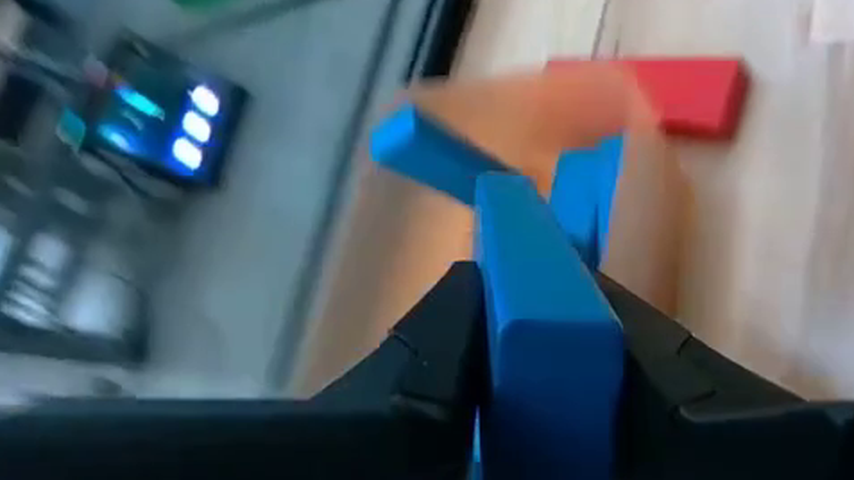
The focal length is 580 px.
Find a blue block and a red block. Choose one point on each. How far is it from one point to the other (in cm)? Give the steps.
Blue block: pixel (550, 319), depth ≈ 6.6 cm
Red block: pixel (693, 86), depth ≈ 22.2 cm
Offset across the image ≈ 9.3 cm
Depth offset = 22.2 − 6.6 = 15.6 cm
Distance = √(offset across the image² + depth offset²) = √(9.3² + 15.6²) = 18.2 cm
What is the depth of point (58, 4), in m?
2.857
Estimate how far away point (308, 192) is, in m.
1.787
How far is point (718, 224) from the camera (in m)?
0.211
